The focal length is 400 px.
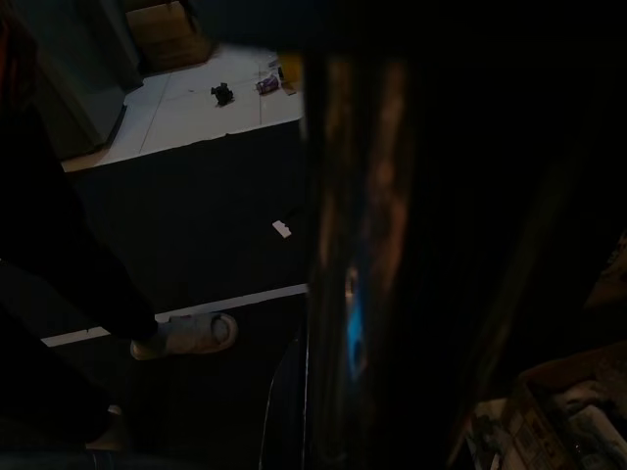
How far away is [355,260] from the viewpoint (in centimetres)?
6.4

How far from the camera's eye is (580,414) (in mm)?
588

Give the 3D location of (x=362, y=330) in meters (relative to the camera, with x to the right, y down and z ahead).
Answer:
(0.008, 0.016, 0.066)

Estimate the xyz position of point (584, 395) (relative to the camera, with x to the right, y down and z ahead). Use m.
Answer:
(0.422, 0.253, 0.618)

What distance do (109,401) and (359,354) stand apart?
2.800 feet

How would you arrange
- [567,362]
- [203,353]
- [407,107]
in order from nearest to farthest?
[407,107], [567,362], [203,353]

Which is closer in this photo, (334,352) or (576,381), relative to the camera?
(334,352)

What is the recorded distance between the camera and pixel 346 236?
64 millimetres

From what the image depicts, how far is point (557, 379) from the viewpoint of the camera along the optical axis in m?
0.625

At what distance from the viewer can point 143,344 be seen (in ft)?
2.974

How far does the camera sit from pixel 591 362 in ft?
2.012

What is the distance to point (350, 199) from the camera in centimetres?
6.2

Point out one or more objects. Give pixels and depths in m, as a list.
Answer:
- shaft [352, 273]: 0.065 m

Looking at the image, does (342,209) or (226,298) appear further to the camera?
(226,298)

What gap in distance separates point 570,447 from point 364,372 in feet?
2.136

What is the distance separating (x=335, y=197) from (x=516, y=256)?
30 mm

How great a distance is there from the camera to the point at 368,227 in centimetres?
6.2
